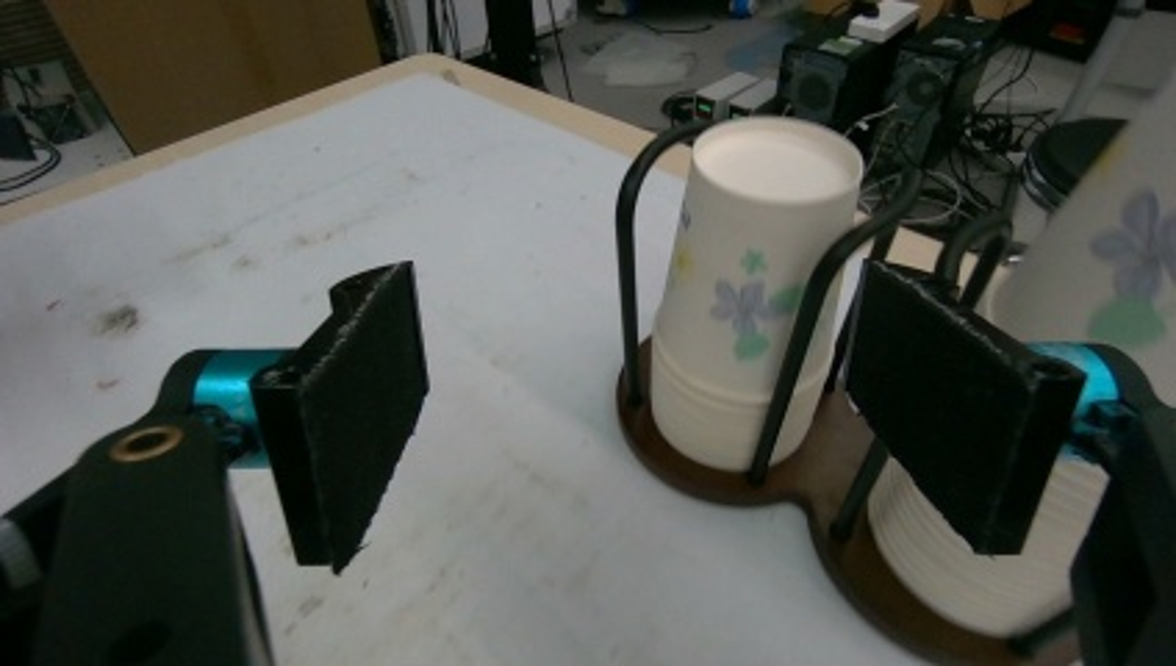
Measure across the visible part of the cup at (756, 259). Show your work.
Real span ~ 13.7 cm
Edge pixels: (711, 464), (788, 120)
Apparent span = sqrt((788 - 711)**2 + (464 - 120)**2) = 353 px
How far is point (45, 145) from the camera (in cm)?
167.8
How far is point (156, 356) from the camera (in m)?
0.331
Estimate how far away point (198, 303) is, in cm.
36.2
